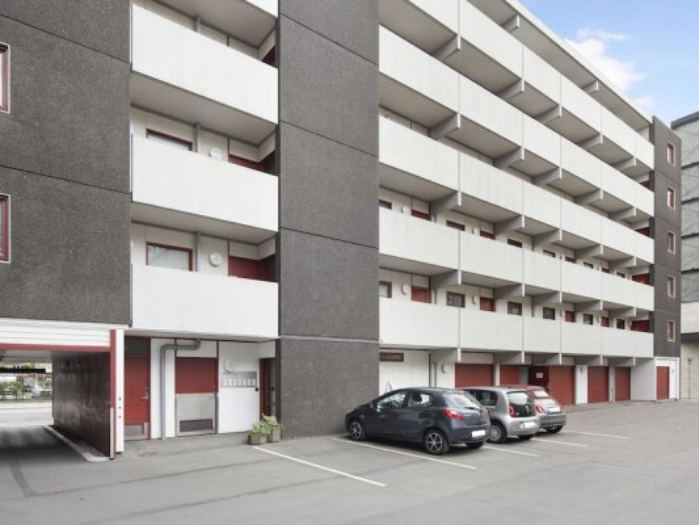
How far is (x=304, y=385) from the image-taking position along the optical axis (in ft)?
50.2

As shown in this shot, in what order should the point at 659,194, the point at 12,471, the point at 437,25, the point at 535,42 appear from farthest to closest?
the point at 659,194 → the point at 535,42 → the point at 437,25 → the point at 12,471

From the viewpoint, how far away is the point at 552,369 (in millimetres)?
28144

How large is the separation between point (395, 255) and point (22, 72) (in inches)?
447

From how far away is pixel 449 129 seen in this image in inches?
867

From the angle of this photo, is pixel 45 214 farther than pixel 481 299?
No

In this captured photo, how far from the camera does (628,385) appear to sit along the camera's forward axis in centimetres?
3545

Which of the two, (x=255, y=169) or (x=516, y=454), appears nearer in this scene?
(x=516, y=454)

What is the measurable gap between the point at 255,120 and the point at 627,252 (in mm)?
25151

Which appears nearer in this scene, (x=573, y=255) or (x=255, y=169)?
(x=255, y=169)

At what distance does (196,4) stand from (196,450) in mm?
11148

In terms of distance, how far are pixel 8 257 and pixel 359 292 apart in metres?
9.26

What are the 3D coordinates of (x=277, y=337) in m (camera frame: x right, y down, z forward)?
(-1.86, 1.94, 15.06)

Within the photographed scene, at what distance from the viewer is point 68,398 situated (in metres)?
16.6

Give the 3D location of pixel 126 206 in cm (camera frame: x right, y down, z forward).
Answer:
(-470, -117, 1226)

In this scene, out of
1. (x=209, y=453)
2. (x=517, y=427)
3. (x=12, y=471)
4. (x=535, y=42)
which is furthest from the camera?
(x=535, y=42)

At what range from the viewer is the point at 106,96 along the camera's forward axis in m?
12.2

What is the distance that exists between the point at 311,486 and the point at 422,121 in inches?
620

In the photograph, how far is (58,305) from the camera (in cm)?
1111

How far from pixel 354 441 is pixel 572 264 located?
17.1m

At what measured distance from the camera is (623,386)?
34.9m

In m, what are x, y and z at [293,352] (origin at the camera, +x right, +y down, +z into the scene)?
(-1.47, 2.33, 15.20)

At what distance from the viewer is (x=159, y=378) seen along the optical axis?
14.7m
